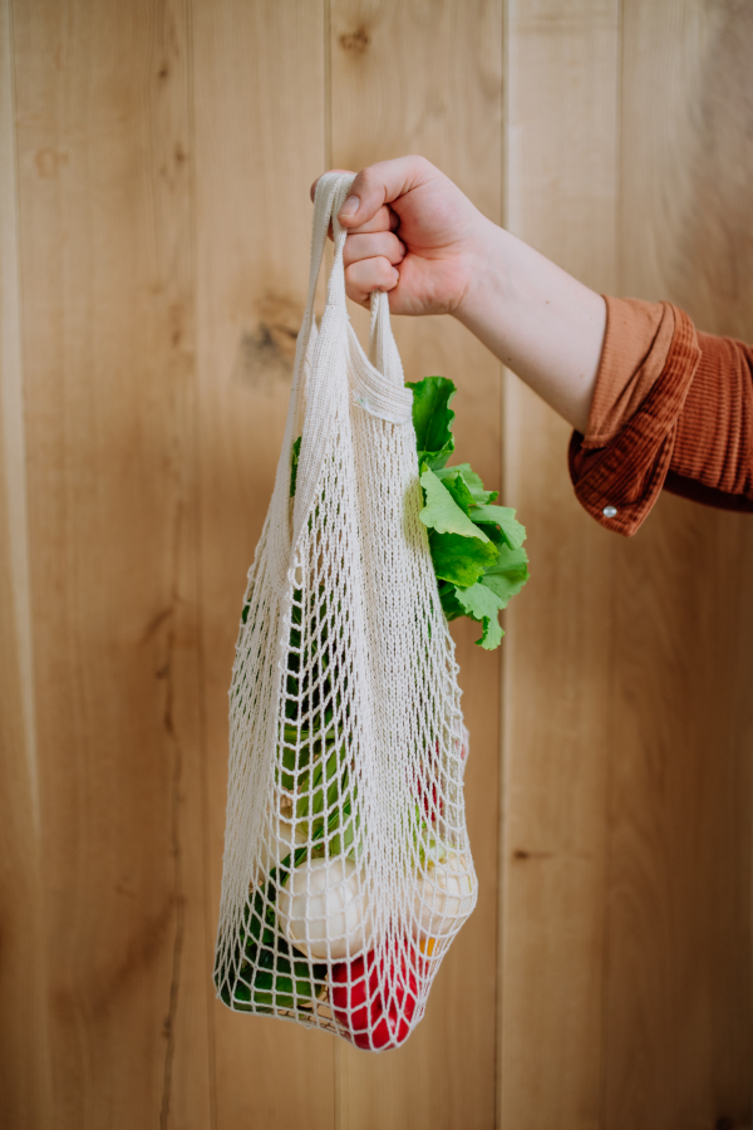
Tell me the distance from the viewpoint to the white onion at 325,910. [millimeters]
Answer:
460 mm
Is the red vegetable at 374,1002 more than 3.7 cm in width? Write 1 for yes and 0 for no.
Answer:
1
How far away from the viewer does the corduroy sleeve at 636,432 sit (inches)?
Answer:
22.9 in
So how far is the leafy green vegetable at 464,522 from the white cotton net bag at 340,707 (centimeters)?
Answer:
13.3 cm
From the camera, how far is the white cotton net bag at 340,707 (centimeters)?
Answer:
48.4 cm
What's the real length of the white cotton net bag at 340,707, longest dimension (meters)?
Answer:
0.524 m
